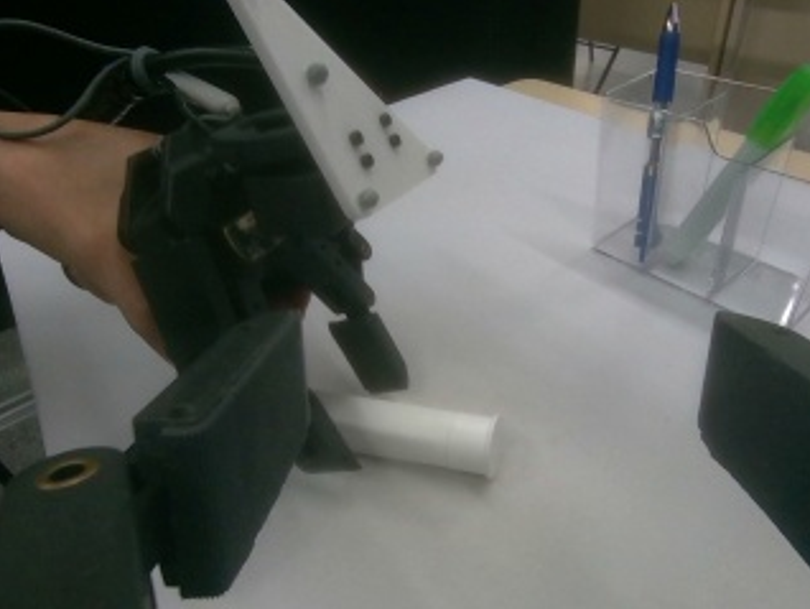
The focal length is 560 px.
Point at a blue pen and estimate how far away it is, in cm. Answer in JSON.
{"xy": [658, 126], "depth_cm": 28.4}
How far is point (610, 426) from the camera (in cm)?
25.3
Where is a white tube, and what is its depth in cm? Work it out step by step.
Pixel: (419, 434)
Opposite edges: (404, 460), (414, 402)
Apparent span = sqrt((414 - 404)^2 + (460 - 402)^2) = 59 px
Actual span ≈ 2.5 cm
Depth = focal length * actual span / apparent span = 560 * 2.5 / 59 = 23.7 cm
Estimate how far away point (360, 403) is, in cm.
24.8
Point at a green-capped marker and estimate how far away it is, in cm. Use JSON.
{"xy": [767, 138], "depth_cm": 27.5}
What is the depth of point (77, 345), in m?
0.327
